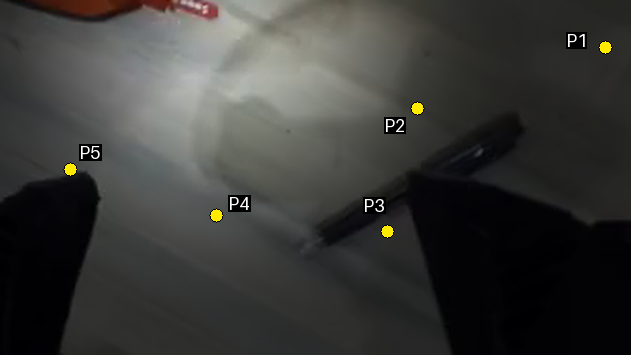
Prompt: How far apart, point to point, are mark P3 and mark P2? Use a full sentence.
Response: The real-world distance between mark P3 and mark P2 is approximately 7.5 cm.

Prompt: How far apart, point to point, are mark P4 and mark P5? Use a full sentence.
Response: The actual distance between mark P4 and mark P5 is close to 9.3 cm.

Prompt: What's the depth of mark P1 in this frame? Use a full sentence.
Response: The camera is separated from mark P1 by 37.8 cm.

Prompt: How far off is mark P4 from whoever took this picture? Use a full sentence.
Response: The camera sees mark P4 at a depth of 41.1 cm.

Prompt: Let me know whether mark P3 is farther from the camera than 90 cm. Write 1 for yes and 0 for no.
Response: 0

